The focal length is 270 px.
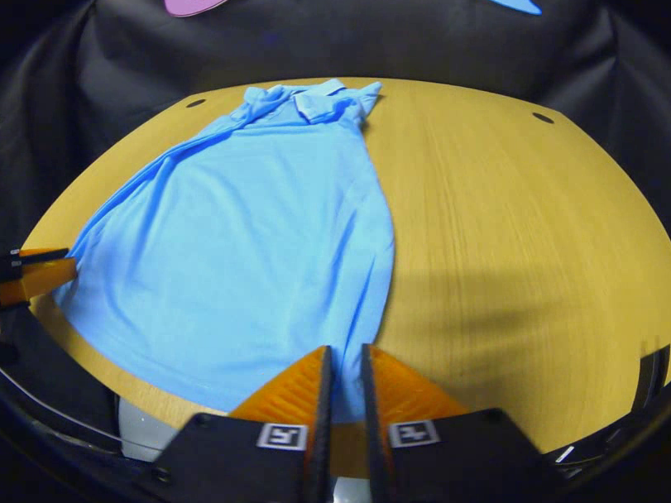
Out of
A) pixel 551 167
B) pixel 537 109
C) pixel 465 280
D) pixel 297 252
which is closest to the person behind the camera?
pixel 465 280

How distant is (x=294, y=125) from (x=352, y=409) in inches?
13.63

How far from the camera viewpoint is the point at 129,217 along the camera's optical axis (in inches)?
8.68

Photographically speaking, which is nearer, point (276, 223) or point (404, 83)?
point (276, 223)

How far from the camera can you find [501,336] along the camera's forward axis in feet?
0.447

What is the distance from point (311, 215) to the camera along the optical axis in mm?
210

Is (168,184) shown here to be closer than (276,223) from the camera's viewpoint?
No

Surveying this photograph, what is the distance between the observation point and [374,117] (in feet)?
1.121

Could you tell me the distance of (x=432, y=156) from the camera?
26.2 cm

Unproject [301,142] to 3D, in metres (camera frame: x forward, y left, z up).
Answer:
(0.284, 0.041, 0.144)

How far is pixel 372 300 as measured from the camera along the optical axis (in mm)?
158

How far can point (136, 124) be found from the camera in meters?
0.625

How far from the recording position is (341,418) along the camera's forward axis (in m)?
0.113

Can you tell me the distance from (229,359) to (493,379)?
0.525 ft

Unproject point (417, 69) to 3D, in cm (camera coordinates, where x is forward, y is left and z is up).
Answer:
(48.5, -20.0, 51.2)

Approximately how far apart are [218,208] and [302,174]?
8.8cm

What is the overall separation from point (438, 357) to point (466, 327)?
0.094ft

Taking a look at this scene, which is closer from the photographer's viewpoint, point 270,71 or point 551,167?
point 551,167

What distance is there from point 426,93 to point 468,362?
1.838 feet

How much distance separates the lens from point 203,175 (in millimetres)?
256

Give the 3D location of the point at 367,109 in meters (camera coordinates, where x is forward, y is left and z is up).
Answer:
(0.355, -0.049, 0.250)

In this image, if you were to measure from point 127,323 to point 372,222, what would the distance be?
21.6cm

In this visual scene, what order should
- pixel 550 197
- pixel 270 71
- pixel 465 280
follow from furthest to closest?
pixel 270 71
pixel 550 197
pixel 465 280
